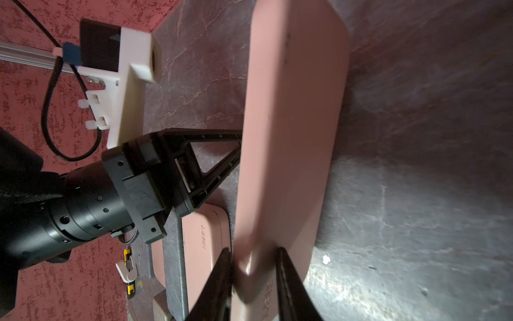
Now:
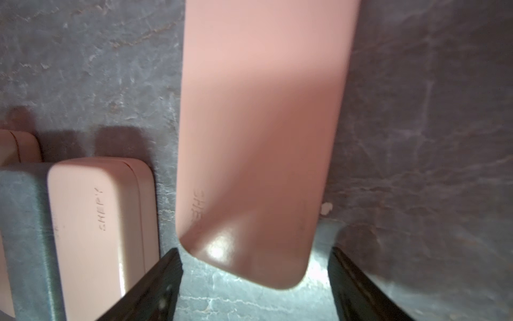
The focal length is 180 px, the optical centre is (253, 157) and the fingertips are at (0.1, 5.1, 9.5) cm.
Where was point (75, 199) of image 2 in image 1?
[192, 229]
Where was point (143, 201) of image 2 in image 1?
[223, 234]
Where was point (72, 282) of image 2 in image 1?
[190, 274]
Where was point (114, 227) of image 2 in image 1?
[209, 248]
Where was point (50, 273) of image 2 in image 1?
[181, 266]
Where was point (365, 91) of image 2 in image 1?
[342, 186]
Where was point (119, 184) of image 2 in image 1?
[211, 225]
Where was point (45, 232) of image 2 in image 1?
[180, 243]
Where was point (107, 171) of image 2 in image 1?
[206, 217]
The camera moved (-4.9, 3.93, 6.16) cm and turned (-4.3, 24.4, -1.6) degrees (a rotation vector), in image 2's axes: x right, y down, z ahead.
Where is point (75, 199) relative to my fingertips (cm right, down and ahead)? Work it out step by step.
Same point in image 1: (192, 229)
Lens distortion: small, but non-square pixels can throw off triangulation
Depth ≈ 11.8 cm
Right of the camera ≈ -11.7 cm
Down from the camera ≈ 2.6 cm
Offset = (right, down, depth) - fingertips = (-11.7, 2.6, 11.8) - (0.1, 5.1, 9.5) = (-11.8, -2.5, 2.3) cm
Between the fingers? no
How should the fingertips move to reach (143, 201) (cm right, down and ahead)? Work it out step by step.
Same point in image 1: (223, 234)
Lens distortion: small, but non-square pixels can throw off triangulation
Depth ≈ 12.2 cm
Right of the camera ≈ -7.4 cm
Down from the camera ≈ 2.7 cm
Offset = (right, down, depth) - fingertips = (-7.4, 2.7, 12.2) - (0.1, 5.1, 9.5) = (-7.5, -2.4, 2.7) cm
Between the fingers? no
